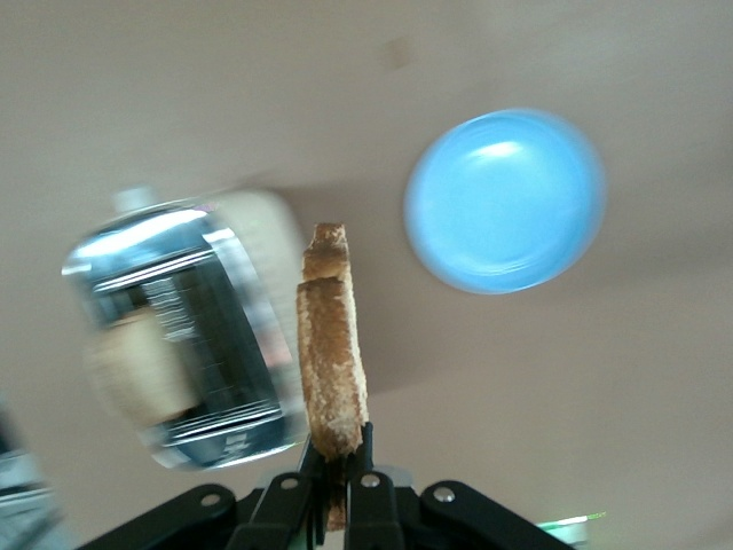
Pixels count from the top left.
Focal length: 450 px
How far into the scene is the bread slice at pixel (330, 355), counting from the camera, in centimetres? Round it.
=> Roughly 14 centimetres.
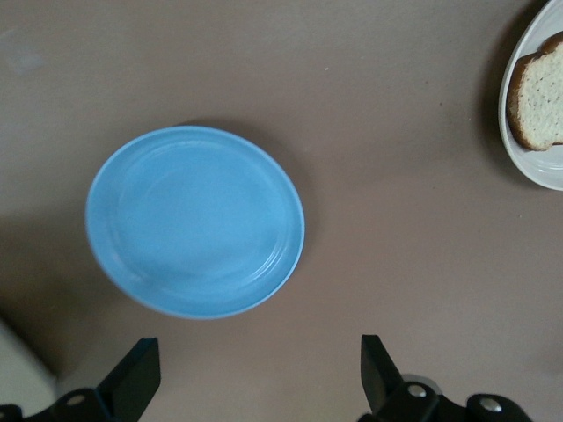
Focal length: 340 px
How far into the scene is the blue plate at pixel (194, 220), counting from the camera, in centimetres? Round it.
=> Roughly 33 centimetres.
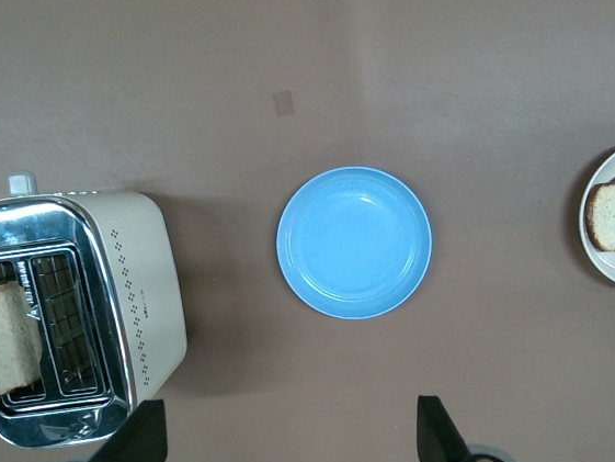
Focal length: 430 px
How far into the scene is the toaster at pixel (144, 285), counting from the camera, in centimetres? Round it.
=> Roughly 46 centimetres.
